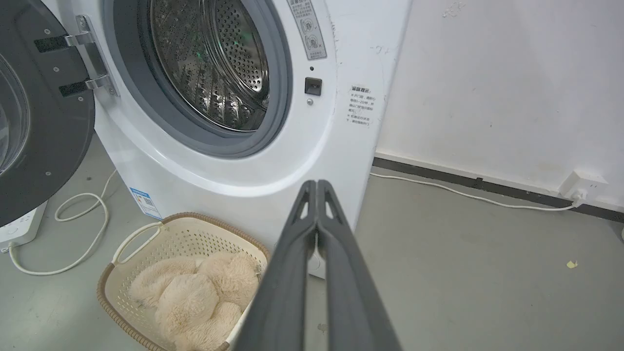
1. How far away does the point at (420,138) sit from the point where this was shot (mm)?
~837 millimeters
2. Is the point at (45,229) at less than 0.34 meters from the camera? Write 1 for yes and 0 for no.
0
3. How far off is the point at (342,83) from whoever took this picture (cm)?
~28.3 centimeters
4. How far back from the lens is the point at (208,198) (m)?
~0.528 meters
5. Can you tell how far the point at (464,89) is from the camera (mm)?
~703 millimeters
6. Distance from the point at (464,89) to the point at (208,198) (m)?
~0.771 meters
